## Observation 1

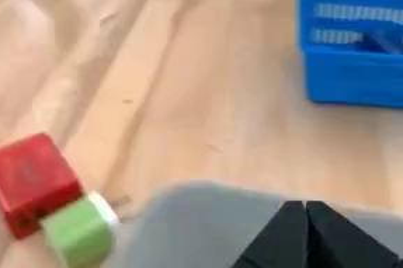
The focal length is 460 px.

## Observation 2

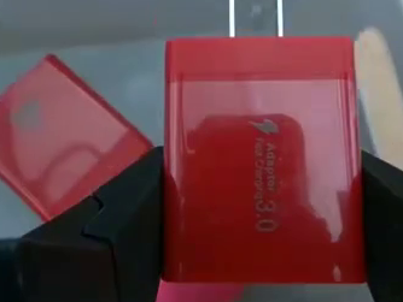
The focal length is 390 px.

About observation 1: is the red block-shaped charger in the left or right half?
Left.
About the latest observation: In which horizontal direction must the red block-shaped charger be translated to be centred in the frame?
Left.
